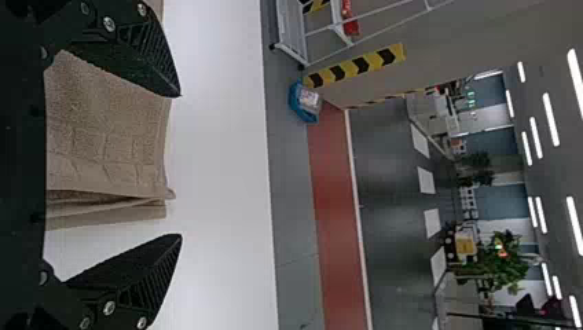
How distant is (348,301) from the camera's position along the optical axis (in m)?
2.559

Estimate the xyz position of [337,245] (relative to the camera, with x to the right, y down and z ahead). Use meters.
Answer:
(0.355, 0.699, 2.553)

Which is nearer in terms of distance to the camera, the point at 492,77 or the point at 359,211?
the point at 359,211

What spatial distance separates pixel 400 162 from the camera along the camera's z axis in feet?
16.482

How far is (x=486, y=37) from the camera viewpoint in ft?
6.325

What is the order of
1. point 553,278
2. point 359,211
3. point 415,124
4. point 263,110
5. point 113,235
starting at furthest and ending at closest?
1. point 553,278
2. point 415,124
3. point 359,211
4. point 263,110
5. point 113,235

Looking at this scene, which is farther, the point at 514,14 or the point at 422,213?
the point at 422,213

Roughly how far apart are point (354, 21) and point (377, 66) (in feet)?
1.175

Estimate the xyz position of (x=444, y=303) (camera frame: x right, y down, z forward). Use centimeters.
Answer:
(292.4, 274.3, 581.9)

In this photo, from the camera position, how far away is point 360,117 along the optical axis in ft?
11.898

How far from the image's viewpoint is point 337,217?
2637 mm

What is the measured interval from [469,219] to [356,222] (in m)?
12.355

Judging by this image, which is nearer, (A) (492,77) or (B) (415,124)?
(B) (415,124)

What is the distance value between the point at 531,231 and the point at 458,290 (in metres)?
6.695

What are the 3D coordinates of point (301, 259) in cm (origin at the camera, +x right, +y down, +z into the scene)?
(4.0, 65.3, 203.9)

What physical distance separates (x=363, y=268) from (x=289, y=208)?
4.563 feet

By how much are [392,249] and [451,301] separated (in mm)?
3945

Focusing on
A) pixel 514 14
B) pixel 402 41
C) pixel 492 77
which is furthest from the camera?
pixel 492 77

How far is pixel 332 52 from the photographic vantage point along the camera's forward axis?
2296 mm

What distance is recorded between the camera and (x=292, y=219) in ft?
6.626

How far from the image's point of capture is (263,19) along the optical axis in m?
2.103

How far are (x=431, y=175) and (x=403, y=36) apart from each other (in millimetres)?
6423

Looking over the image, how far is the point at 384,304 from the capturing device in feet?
10.833
